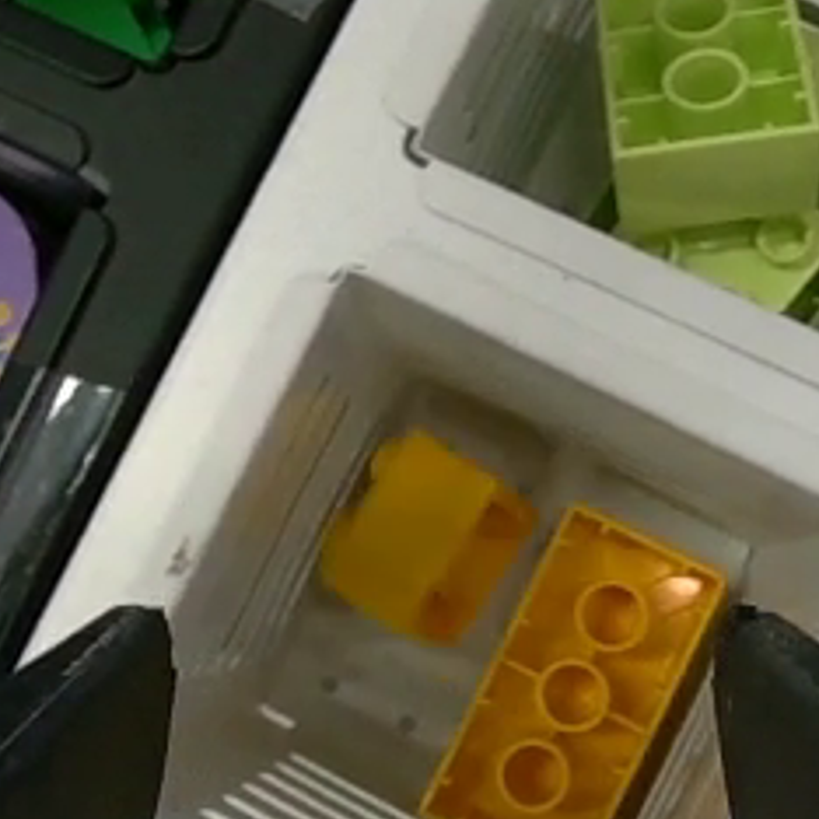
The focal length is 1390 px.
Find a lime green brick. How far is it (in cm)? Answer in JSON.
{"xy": [708, 68], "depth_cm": 22.2}
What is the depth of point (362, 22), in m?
0.18
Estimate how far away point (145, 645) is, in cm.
14.2
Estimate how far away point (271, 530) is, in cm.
20.6
